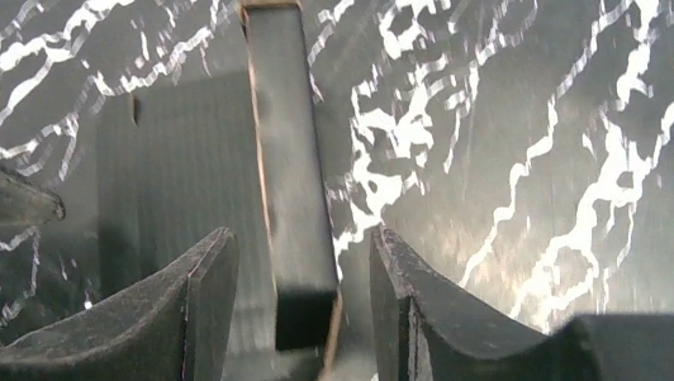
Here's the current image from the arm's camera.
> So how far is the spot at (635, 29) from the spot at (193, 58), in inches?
9.7
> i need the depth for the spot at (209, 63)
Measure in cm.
32.5
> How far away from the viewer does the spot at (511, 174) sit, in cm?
27.8
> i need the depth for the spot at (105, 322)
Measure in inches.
3.3
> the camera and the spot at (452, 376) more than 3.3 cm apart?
yes
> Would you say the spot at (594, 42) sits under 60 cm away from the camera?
yes
